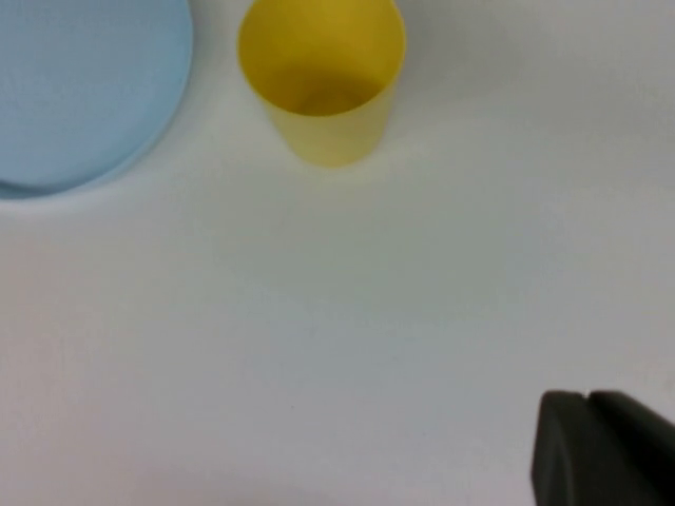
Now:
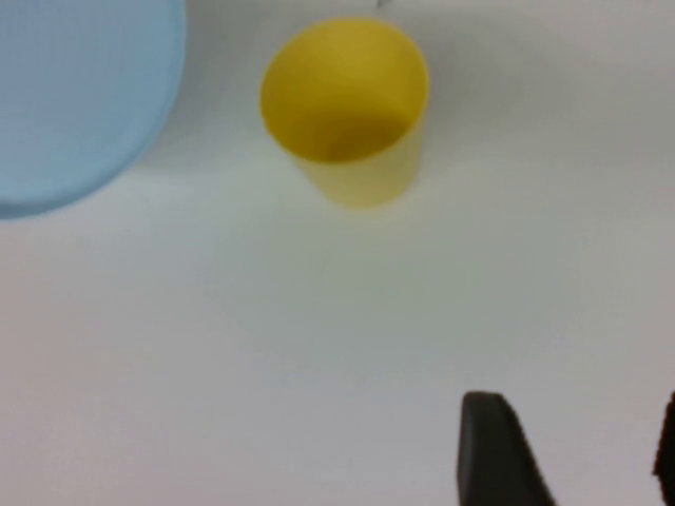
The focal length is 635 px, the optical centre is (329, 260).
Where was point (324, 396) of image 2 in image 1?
[273, 344]
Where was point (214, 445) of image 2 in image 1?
[160, 382]
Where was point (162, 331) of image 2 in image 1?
[117, 267]
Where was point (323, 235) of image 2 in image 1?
[286, 188]
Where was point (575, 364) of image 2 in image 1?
[512, 332]
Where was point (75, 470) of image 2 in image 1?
[16, 396]
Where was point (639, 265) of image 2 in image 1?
[581, 246]
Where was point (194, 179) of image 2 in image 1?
[161, 118]
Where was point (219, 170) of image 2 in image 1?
[188, 112]
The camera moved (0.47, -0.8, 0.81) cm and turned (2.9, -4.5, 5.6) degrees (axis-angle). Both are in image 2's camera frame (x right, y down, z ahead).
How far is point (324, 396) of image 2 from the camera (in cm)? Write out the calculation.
In image 1: (273, 344)
Lens distortion: small
Corrected for the turn = (273, 344) rotated by (-2.9, 4.5, -5.6) degrees = (333, 379)
Shift in y = 379 - 396 = -17 px
Pixels from centre = 379 - 260 = 119 px
Depth = (focal length * move down - pixels from centre * move ahead) / shift = (635 * (-0.8) - 119 * 0.81) / (-17) = (-508 - 96.39) / (-17) = -604.39 / (-17) = 35.6 cm
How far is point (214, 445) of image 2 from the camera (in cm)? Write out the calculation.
In image 1: (160, 382)
Lens distortion: small
Corrected for the turn = (160, 382) rotated by (-2.9, 4.5, -5.6) degrees = (225, 427)
Shift in y = 427 - 445 = -18 px
Pixels from centre = 427 - 260 = 167 px
Depth = (focal length * move down - pixels from centre * move ahead) / shift = (635 * (-0.8) - 167 * 0.81) / (-18) = (-508 - 135.27) / (-18) = -643.27 / (-18) = 35.7 cm
